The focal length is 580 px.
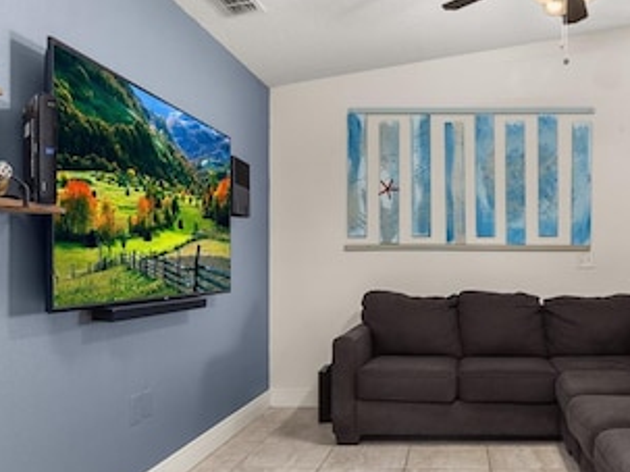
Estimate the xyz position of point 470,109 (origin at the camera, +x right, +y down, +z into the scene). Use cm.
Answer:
(128, -102, 460)

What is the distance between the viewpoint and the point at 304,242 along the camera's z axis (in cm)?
491

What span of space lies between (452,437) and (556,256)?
1.73 m

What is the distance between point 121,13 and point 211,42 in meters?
1.01

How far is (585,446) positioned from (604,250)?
2349 millimetres

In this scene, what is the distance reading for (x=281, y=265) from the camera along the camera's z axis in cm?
495

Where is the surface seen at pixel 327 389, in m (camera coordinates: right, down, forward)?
(0.11, 1.08, 4.08)

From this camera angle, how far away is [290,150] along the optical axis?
16.3ft

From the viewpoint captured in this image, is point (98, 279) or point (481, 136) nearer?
point (98, 279)

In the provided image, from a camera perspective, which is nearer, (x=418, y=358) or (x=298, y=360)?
(x=418, y=358)

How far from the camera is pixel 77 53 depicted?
2490 millimetres

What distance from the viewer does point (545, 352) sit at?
397 cm

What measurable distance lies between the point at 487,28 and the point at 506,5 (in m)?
0.36

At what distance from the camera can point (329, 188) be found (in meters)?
4.88

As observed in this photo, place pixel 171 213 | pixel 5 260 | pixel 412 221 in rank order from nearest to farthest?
1. pixel 5 260
2. pixel 171 213
3. pixel 412 221

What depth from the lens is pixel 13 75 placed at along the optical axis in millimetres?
2345

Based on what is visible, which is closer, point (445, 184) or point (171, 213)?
point (171, 213)

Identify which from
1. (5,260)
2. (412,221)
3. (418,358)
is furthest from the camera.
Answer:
(412,221)

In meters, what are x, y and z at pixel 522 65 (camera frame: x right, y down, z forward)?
(1.70, -1.39, 4.57)

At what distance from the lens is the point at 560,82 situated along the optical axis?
4.49m

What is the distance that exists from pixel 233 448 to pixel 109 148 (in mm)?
2069

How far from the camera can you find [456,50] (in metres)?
4.56

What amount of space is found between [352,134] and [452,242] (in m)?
1.19
